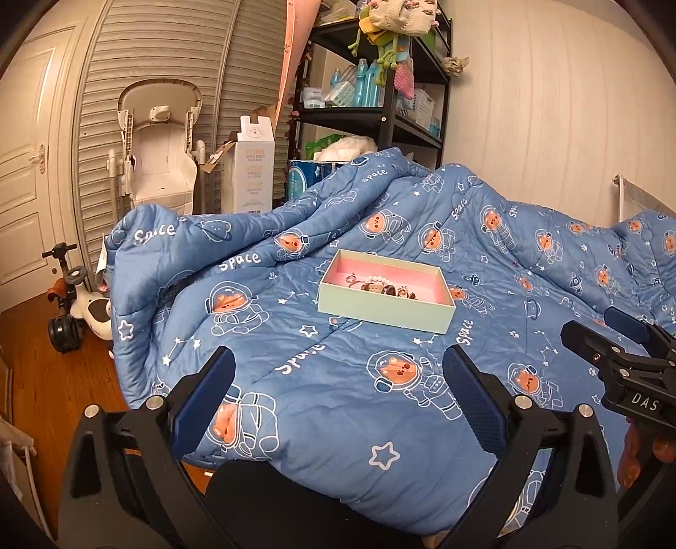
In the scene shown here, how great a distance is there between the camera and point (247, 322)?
31.3cm

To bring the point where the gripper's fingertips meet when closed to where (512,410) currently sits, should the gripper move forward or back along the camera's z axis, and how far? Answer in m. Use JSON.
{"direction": "back", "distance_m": 0.071}

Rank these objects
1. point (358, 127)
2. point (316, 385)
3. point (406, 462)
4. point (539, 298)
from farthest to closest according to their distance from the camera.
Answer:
point (358, 127)
point (539, 298)
point (316, 385)
point (406, 462)

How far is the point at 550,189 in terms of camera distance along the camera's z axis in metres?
1.05

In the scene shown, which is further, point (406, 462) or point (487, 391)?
point (406, 462)

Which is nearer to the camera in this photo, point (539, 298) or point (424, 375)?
point (424, 375)

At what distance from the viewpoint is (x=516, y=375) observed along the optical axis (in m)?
0.28

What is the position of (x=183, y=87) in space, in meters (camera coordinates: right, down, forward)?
(-0.803, -0.969, 0.919)

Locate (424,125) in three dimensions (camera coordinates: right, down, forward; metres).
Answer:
(0.464, -0.784, 1.169)

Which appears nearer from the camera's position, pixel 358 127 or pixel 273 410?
pixel 273 410

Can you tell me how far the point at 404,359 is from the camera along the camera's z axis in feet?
0.99

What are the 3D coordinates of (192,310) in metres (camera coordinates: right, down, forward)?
(-0.193, 0.050, 0.306)

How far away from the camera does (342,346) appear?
0.31 metres

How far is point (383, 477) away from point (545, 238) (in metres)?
0.73

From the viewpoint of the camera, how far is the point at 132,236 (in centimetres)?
29.2

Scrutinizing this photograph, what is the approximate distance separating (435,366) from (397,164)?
0.59 m

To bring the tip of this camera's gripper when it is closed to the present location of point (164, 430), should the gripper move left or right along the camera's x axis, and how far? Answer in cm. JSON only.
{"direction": "left", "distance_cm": 5.1}

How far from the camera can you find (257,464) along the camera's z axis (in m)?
0.19

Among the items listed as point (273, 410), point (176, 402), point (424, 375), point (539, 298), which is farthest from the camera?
point (539, 298)

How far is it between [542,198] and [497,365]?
137.1 centimetres

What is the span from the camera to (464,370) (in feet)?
0.29

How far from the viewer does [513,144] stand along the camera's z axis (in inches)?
43.84

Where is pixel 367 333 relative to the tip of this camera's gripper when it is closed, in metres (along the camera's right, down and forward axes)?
(0.042, 0.047, 0.214)

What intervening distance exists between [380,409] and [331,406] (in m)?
0.05

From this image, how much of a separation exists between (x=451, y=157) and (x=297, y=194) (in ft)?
3.70

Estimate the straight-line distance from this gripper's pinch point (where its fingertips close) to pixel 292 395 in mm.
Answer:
131

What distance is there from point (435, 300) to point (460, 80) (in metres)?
1.54
